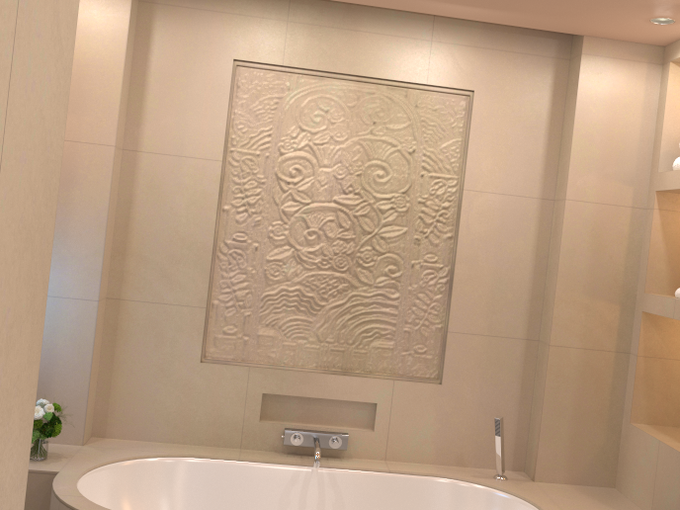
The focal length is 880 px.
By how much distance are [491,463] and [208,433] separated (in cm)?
127

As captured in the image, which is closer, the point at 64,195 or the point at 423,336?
the point at 64,195

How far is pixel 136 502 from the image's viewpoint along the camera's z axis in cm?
356

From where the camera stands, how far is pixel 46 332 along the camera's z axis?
3655 mm

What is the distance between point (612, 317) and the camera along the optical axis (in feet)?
12.5

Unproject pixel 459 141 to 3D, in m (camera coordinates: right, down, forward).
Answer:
(0.54, -0.51, 3.91)

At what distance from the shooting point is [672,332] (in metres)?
3.75

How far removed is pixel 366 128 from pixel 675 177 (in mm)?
1332

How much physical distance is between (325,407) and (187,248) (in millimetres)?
932

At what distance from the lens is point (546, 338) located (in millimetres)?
3847

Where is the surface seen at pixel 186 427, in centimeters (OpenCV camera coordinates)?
(-66, 75, 385)

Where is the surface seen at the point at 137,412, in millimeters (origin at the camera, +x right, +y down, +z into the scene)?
(-868, 678, 3839)

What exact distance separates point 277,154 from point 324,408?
45.2 inches

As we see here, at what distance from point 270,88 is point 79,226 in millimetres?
999

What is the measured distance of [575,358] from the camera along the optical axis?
3.80 meters

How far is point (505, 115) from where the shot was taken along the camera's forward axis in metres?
3.90

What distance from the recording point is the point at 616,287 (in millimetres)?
3802

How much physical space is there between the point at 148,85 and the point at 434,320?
1618mm

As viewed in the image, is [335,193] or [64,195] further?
[335,193]

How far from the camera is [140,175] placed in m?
3.80

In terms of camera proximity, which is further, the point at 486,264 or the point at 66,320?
the point at 486,264
